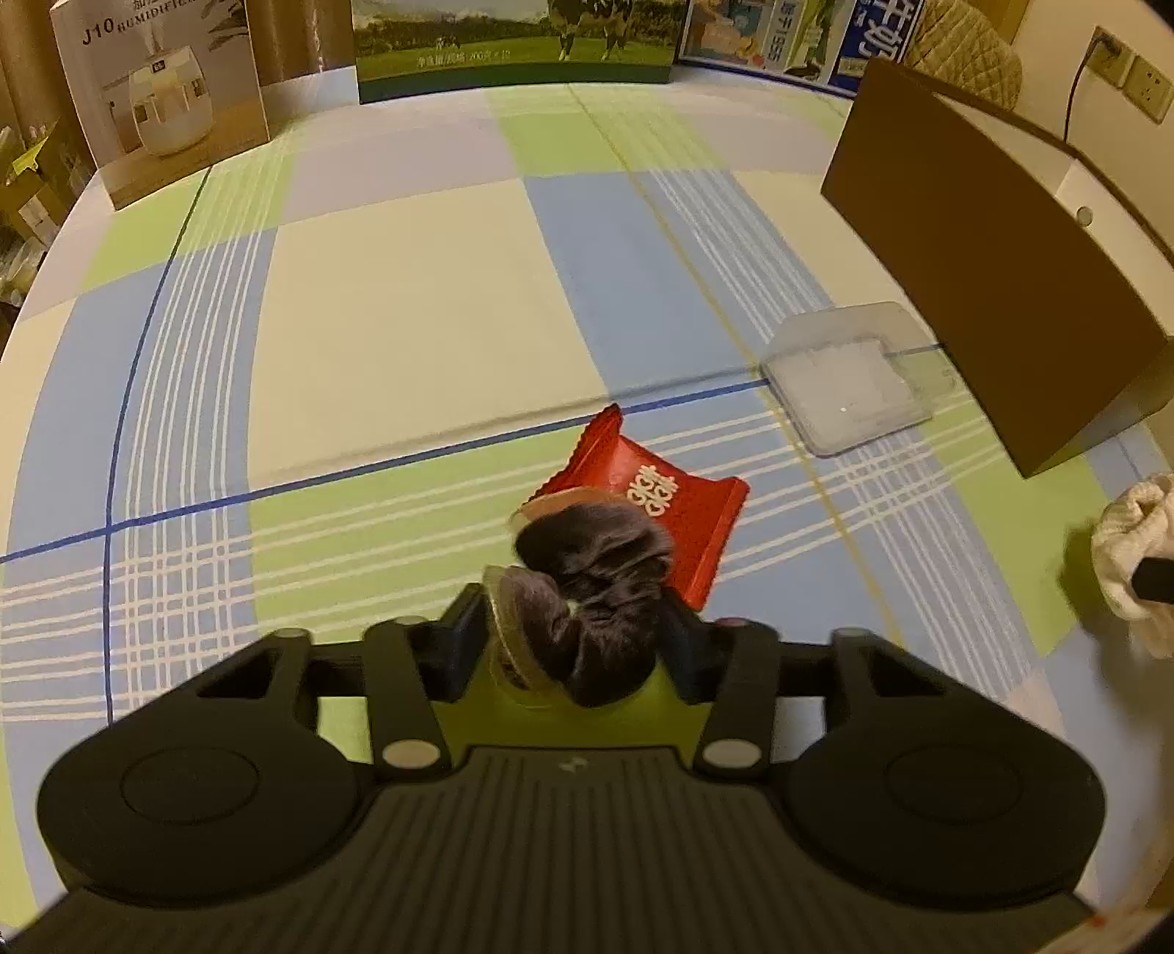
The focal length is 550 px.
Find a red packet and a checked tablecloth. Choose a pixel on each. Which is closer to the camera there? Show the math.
Red packet: at (652, 492), depth ≈ 16.7 cm
Checked tablecloth: at (403, 293), depth ≈ 23.5 cm
Comparison: 16.7 < 23.5
Closer to the camera: red packet
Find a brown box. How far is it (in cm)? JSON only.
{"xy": [1012, 293], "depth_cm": 20.1}
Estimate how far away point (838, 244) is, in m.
0.297
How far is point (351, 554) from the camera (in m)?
0.173
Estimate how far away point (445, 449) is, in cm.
19.7
